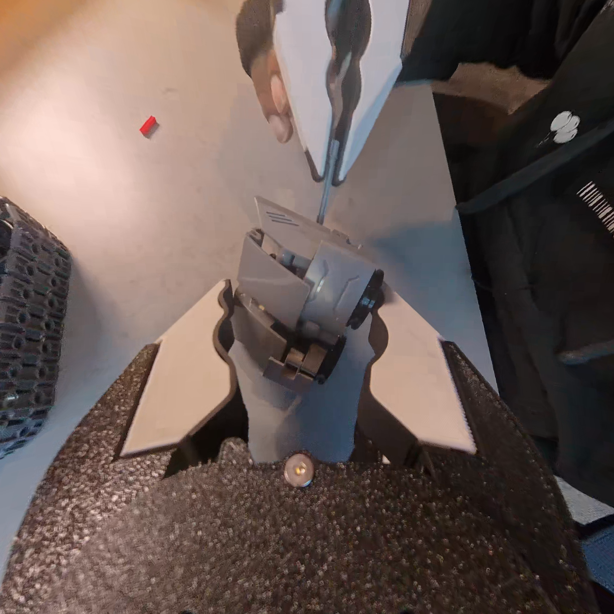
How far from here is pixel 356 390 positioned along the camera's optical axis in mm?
170

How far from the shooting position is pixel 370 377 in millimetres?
78

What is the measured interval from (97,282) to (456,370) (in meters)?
0.193

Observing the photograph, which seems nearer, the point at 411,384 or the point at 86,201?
the point at 411,384

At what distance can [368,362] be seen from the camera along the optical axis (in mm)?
178

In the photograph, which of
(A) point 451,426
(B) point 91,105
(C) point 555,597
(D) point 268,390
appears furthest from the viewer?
(B) point 91,105

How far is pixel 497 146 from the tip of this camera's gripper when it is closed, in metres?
0.216

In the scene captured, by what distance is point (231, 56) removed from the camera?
233mm

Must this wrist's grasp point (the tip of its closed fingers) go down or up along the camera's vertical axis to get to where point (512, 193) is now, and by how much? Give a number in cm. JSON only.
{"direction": "up", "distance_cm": 7.0}

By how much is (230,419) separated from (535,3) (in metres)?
0.413

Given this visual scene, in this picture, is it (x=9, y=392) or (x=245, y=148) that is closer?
(x=9, y=392)

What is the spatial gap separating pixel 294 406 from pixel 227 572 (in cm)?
12.2

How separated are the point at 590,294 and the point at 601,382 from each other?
0.052m

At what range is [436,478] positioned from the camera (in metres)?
0.055

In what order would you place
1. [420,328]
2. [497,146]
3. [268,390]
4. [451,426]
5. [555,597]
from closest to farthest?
[555,597]
[451,426]
[420,328]
[268,390]
[497,146]

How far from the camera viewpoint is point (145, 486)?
0.053 meters

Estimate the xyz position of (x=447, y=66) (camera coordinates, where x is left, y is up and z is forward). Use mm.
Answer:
(-154, 263, 282)

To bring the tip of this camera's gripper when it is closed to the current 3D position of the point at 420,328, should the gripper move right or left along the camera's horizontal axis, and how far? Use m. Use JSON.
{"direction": "right", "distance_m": 0.043}

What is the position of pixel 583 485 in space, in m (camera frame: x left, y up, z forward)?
(-0.179, -0.116, 0.167)

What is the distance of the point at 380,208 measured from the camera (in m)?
0.219

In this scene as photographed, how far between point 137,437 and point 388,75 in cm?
17.6

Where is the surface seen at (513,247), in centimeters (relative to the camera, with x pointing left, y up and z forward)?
(-15.5, 4.5, 19.4)

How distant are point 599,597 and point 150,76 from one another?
475 mm

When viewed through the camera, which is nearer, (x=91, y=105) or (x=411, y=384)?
(x=411, y=384)

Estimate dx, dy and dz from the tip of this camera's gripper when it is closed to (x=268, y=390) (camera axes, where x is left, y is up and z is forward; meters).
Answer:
(0.024, -0.066, 0.006)

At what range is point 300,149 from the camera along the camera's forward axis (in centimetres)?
21.9

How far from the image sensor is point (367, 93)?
123 millimetres
